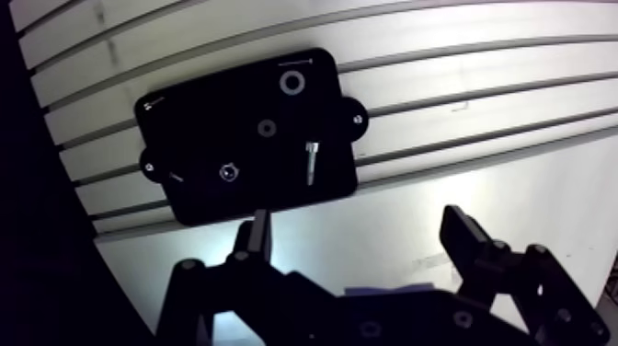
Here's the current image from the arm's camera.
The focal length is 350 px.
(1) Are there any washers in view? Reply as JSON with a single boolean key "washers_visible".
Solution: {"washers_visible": true}
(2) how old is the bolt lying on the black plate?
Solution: The photo can't tell me how old the bolt is.
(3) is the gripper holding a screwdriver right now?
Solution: No, there's no screwdriver in the gripper.
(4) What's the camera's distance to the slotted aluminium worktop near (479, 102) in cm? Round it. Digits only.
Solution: 33
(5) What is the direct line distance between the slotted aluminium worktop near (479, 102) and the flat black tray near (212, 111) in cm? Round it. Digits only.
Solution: 28
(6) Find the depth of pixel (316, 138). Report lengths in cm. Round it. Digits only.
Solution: 34
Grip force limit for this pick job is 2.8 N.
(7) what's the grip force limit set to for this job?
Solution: The grip force limit is 2.8 N.
